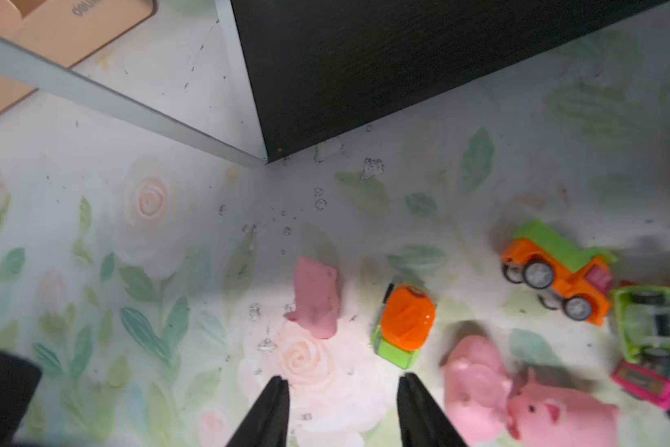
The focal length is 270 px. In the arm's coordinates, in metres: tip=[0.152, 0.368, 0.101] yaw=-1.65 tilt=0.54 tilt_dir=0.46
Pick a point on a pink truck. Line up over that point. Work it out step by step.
Pink truck: pixel (656, 385)
Going straight down, the gripper lands at: (377, 309)
Offset right in the picture: about 0.131 m
Offset up in the picture: about -0.015 m
Picture right, in the arm's axes = (cos(yaw), sin(yaw)) = (cos(-1.65), sin(-1.65)) = (-0.079, -0.997)
Picture up, in the arm's axes = (-sin(yaw), cos(yaw)) = (0.997, -0.079)
Move = offset right * picture right + offset up * picture up = 0.131 * (-0.079, -0.997) + (-0.015) * (0.997, -0.079) = (-0.025, -0.129) m
Goal = tip + move = (0.152, 0.368) + (-0.025, -0.129) = (0.127, 0.239) m
Distance to move = sqrt((-0.025)^2 + (-0.129)^2) = 0.131 m
Lined up to begin with (within 0.02 m)? 0.131 >= 0.02, so no
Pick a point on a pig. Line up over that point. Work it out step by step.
Pig: pixel (477, 382)
Going straight down, the gripper lands at: (377, 309)
Offset right in the picture: about 0.056 m
Offset up in the picture: about -0.024 m
Picture right, in the arm's axes = (cos(yaw), sin(yaw)) = (cos(-1.65), sin(-1.65)) = (-0.079, -0.997)
Picture up, in the arm's axes = (-sin(yaw), cos(yaw)) = (0.997, -0.079)
Move = offset right * picture right + offset up * picture up = 0.056 * (-0.079, -0.997) + (-0.024) * (0.997, -0.079) = (-0.028, -0.054) m
Goal = tip + move = (0.152, 0.368) + (-0.028, -0.054) = (0.124, 0.314) m
Distance to move = sqrt((-0.028)^2 + (-0.054)^2) = 0.061 m
Lined up to begin with (within 0.02 m)? 0.061 >= 0.02, so no
